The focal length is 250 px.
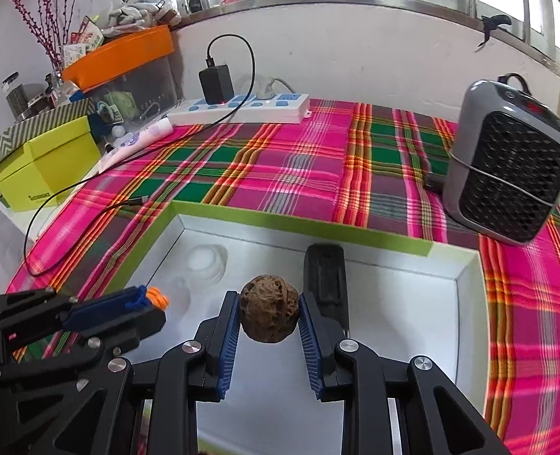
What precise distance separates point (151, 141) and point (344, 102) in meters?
0.340

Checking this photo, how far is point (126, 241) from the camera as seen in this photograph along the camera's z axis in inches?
8.63

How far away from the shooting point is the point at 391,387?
6.2 cm

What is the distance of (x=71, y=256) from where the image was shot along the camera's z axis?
0.214m

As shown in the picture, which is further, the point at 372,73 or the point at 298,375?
the point at 372,73

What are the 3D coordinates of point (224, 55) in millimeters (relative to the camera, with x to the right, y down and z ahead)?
(-118, -387, 453)

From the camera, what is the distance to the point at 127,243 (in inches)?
8.55

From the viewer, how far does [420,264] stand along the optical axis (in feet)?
0.503

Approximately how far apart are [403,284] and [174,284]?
0.171m

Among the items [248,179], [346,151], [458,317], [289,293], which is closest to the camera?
[289,293]

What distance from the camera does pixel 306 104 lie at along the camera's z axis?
0.358 m

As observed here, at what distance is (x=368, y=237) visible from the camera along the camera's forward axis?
155mm

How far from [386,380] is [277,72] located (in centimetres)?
54.6

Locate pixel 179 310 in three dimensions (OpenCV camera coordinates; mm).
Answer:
(-72, 60, 162)

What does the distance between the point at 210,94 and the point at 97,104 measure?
0.306 metres

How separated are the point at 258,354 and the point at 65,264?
9.68 inches

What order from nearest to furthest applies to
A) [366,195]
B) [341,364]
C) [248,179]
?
[341,364] → [366,195] → [248,179]

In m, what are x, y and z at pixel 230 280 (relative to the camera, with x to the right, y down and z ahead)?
(-0.036, 0.039, 0.176)

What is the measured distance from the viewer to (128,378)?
0.185ft

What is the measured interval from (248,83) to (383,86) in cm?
29.1

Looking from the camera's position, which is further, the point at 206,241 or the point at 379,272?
the point at 206,241

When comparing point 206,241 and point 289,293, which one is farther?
point 206,241

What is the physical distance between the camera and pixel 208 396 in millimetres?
62
